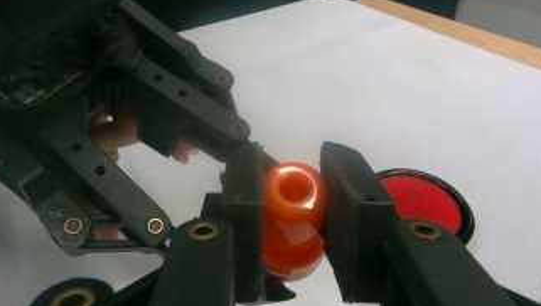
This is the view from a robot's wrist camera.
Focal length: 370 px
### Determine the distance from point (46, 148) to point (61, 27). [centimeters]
Approx. 3.5 centimetres

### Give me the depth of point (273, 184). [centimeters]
Approx. 8.9 centimetres

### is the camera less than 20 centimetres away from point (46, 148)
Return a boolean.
True

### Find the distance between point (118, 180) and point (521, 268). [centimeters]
Approx. 21.2 centimetres

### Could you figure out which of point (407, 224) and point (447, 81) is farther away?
Point (447, 81)

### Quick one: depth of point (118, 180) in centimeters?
Approx. 10.7 centimetres

